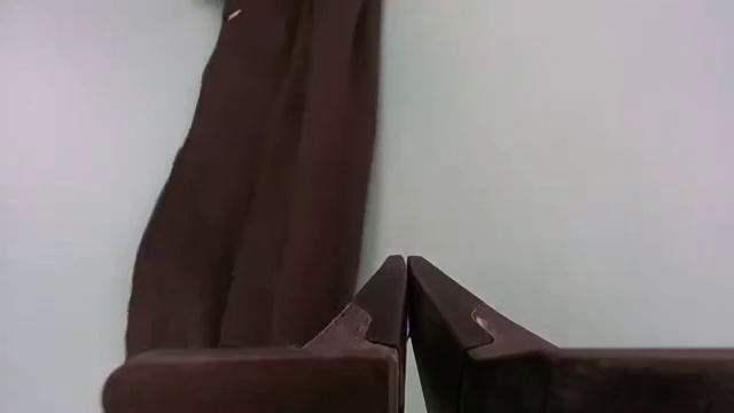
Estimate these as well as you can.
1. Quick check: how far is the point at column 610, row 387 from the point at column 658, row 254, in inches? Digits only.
5.9
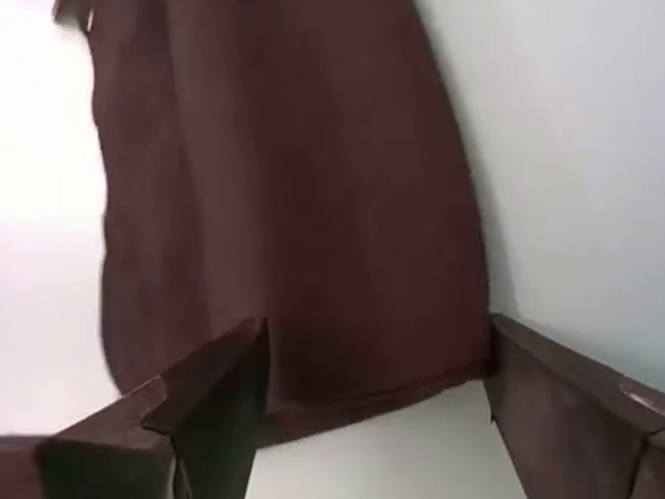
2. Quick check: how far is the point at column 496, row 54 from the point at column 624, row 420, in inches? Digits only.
3.5
